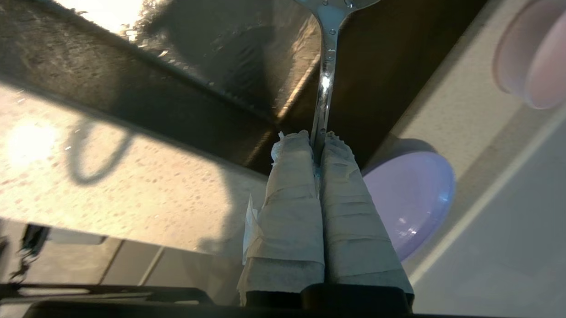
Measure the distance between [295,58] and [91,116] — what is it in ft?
1.125

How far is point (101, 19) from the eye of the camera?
35.8 centimetres

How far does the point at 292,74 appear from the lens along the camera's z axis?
0.499 meters

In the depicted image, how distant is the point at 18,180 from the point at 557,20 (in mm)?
474

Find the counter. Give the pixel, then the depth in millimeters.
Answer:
(105, 186), 229 millimeters

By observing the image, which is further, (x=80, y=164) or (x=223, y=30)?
(x=223, y=30)

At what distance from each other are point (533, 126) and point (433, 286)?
266 mm

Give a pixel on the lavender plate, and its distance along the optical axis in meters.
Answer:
[411,200], 0.398 meters

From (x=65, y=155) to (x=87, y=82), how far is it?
7.4 centimetres

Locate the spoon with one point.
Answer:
(327, 85)

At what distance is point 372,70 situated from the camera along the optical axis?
378 millimetres

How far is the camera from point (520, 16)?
31.0cm

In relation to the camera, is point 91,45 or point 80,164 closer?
point 80,164

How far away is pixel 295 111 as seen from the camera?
0.501 meters

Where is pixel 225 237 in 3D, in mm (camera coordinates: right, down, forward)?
(-59, 81, 302)

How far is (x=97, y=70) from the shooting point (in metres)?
0.280

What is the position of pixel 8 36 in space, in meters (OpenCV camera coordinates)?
(-0.213, -0.095, 0.229)

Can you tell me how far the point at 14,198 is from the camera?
20.6 cm

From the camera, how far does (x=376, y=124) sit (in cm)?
35.4
